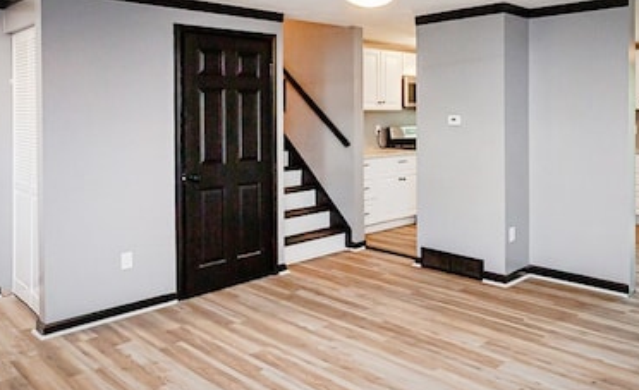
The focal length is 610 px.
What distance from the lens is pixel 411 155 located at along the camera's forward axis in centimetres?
764

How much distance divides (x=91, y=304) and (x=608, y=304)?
3772 mm

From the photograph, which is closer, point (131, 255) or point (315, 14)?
point (131, 255)

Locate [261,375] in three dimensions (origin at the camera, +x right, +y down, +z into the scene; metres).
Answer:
(-0.31, 1.02, 3.54)

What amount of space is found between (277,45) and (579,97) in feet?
8.64

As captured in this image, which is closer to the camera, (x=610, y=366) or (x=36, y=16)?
(x=610, y=366)

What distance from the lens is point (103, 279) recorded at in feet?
15.1

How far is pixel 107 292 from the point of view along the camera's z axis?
4.61 meters

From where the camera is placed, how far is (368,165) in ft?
23.3

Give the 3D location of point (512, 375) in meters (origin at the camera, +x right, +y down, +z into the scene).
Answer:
(1.08, 1.01, 3.35)

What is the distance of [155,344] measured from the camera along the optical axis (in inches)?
161

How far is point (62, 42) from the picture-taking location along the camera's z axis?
428cm

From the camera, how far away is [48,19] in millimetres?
4211

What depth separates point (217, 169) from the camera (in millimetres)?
5166

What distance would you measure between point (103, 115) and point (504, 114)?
10.0 ft

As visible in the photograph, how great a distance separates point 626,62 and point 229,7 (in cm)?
319

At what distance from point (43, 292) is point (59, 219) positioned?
1.63 ft

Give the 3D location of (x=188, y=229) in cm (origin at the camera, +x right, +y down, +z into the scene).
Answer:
(-102, 27, 501)

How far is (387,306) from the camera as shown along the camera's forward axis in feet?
15.2

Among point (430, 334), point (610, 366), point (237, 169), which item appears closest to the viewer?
point (610, 366)

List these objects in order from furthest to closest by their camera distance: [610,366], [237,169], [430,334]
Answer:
[237,169] → [430,334] → [610,366]

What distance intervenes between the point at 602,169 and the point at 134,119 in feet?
11.9

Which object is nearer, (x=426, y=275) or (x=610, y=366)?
(x=610, y=366)
